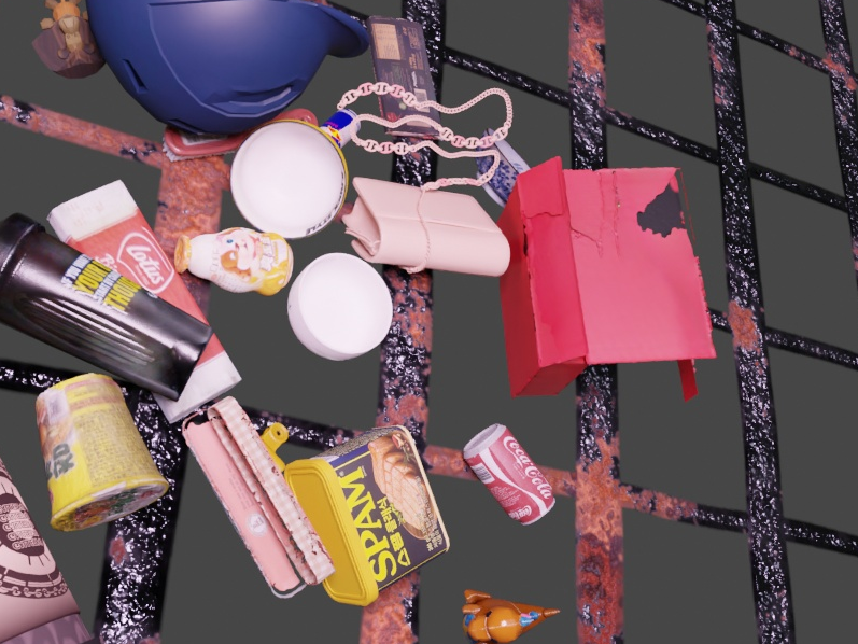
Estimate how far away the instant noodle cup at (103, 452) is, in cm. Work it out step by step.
Opposite edges: (55, 384), (117, 518)
Real span ≈ 12.3 cm
Apparent span = √((117 - 55)² + (518 - 384)²) = 148 px
Focal length ≈ 990 px
Distance = focal length × real span / apparent span = 990 × 12.3 / 148 = 82.3 cm
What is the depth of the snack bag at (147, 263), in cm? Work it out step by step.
Opposite edges: (82, 194), (208, 403)
Real span ≈ 22.4 cm
Apparent span = √((208 - 82)² + (403 - 194)²) = 244 px
Distance = focal length × real span / apparent span = 990 × 22.4 / 244 = 90.9 cm
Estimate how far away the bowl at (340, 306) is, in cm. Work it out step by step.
Opposite edges: (338, 252), (338, 360)
Real span ≈ 10.8 cm
Apparent span = 360 - 252 = 108 px
Distance = focal length × real span / apparent span = 990 × 10.8 / 108 = 99.0 cm
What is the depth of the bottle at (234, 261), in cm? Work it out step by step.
Opposite edges: (175, 249), (292, 269)
Real span ≈ 11.4 cm
Apparent span = √((292 - 175)² + (269 - 249)²) = 119 px
Distance = focal length × real span / apparent span = 990 × 11.4 / 119 = 94.8 cm
